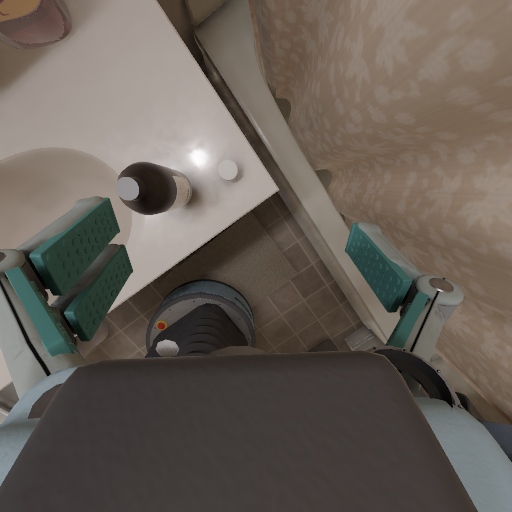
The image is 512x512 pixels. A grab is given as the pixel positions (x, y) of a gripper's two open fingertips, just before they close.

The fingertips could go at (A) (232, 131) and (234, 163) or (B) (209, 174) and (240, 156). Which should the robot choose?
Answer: B

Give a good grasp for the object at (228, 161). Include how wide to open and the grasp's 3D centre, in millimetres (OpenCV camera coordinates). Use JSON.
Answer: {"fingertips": [[215, 178], [241, 162]], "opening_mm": 53, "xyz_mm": [-48, -148, 426]}

